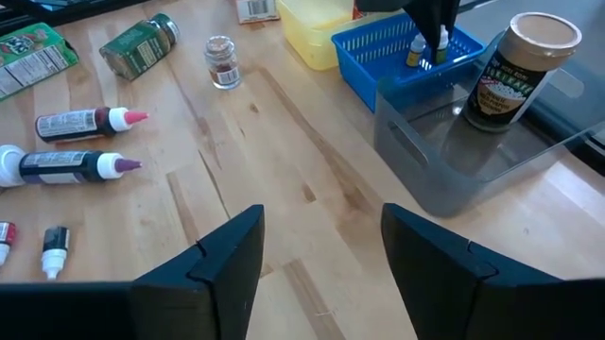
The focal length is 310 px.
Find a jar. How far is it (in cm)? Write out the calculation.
Pixel: (221, 59)
Endpoints: (217, 36), (226, 89)
Span in pixels = √((226 - 217)² + (89 - 36)²) = 54 px
Physical span ≈ 6.7 cm
Depth = focal length · physical span / span in pixels = 310 · 6.7 / 54 = 38.5 cm
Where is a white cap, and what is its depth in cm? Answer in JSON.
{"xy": [55, 255], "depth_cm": 27.6}
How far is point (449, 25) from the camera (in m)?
0.350
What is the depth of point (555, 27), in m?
0.274
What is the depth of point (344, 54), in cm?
36.5
